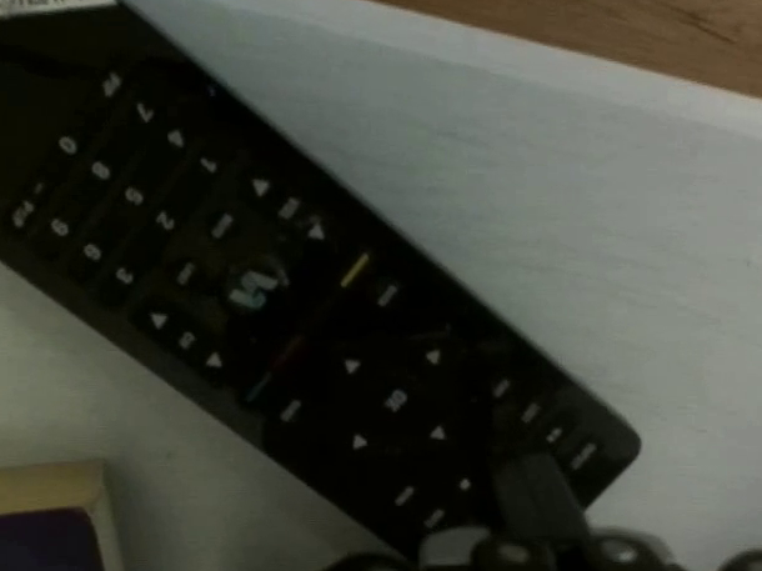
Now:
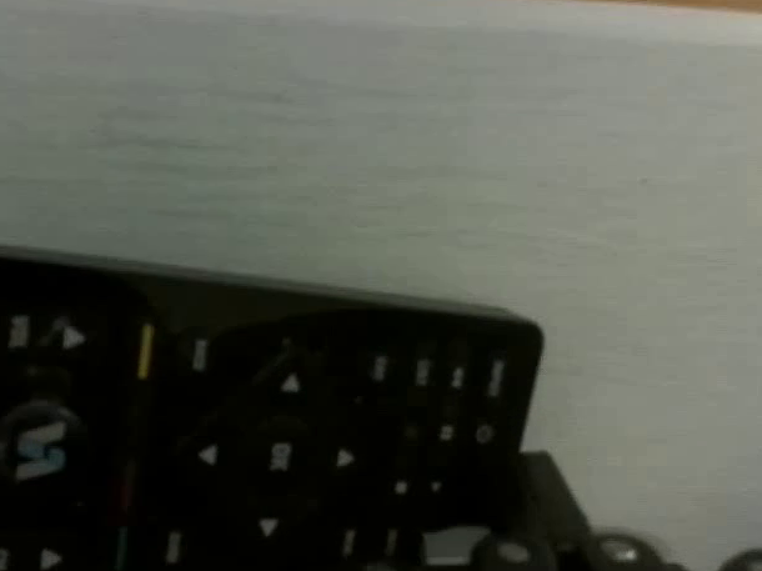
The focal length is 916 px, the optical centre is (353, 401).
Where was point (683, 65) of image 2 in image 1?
out of view
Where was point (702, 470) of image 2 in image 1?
[739, 513]
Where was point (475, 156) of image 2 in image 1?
[611, 214]
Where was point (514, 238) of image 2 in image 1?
[627, 288]
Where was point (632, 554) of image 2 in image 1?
on the gripper
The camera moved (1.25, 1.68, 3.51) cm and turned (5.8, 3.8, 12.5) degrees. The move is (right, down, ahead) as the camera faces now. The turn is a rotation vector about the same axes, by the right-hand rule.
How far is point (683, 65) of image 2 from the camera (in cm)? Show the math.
Same point in image 1: out of view, so can't triangulate
Depth by eye ≈ 18.3 cm
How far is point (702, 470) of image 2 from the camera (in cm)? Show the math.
Same point in image 1: (739, 513)
Lens distortion: small
Without the rotation = (739, 513) rotated by (-5.8, -3.8, -12.5) degrees = (699, 524)
Disparity in y = 524 − 470 = 54 px
Pixels from centre = 524 − 401 = 123 px
Depth = (focal length × move down − pixels from centre × move ahead) ÷ disparity = (916 × 1.68 − 123 × 3.51) ÷ 54 = (1538.88 − 431.73) ÷ 54 = 1107.15 ÷ 54 = 20.5 cm
